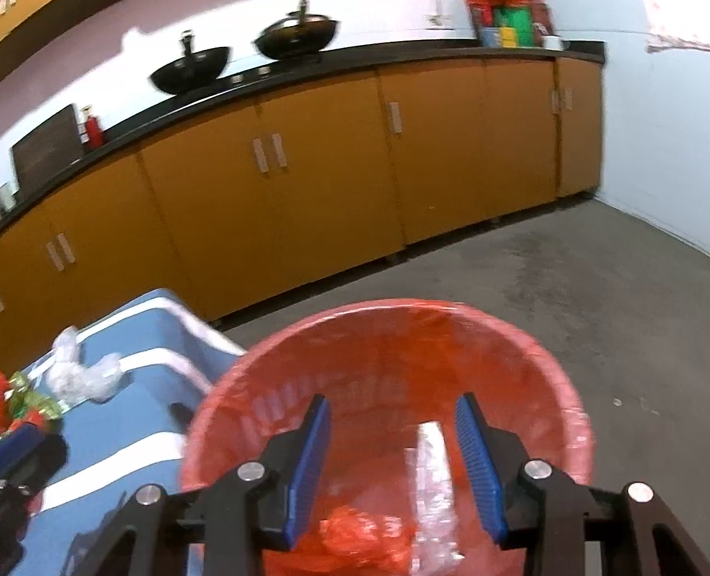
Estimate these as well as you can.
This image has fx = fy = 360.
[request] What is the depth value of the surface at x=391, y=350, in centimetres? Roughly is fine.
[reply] 33
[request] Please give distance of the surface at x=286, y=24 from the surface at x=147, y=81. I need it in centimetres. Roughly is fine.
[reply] 66
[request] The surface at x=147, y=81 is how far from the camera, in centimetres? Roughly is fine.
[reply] 113
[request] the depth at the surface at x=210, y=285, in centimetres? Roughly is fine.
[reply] 110
